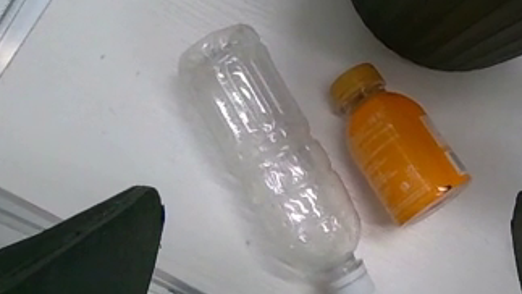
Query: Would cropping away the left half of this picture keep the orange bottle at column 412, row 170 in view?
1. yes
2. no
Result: 1
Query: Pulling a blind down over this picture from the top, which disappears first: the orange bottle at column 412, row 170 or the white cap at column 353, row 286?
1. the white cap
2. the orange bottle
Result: 2
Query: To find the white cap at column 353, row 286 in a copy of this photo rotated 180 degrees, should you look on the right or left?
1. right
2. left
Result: 2
